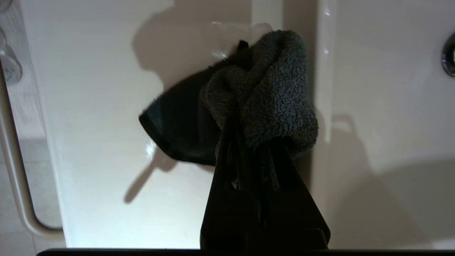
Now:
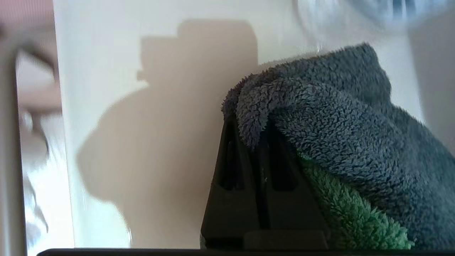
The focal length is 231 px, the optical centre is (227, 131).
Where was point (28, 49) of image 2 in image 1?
out of view
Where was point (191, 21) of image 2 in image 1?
out of view
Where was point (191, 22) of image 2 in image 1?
out of view
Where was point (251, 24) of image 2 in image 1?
out of view
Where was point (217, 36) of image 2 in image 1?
out of view
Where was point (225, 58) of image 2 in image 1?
out of view
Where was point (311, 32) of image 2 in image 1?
out of view
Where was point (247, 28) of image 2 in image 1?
out of view
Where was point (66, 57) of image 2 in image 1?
out of view
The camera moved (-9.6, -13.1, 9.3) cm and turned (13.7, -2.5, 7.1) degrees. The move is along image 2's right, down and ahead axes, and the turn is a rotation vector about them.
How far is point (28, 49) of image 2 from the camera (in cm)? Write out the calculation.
In image 1: out of view, so can't triangulate
Depth: about 12.8 cm
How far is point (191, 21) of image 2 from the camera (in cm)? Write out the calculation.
In image 1: out of view, so can't triangulate
Depth: about 14.6 cm
